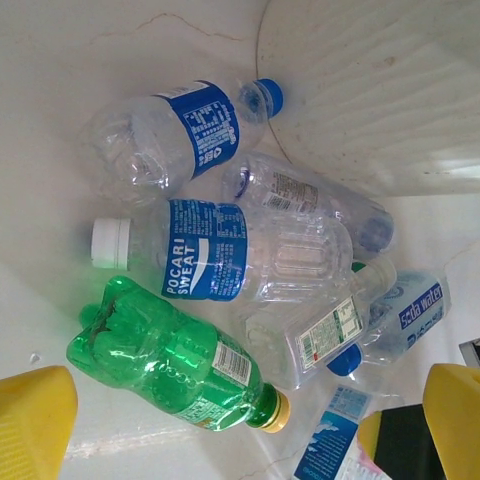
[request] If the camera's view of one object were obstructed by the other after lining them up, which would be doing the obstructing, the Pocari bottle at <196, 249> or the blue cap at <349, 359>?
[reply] the Pocari bottle
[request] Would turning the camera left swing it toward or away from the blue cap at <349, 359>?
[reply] away from
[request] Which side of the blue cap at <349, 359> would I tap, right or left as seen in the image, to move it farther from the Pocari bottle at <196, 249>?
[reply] left
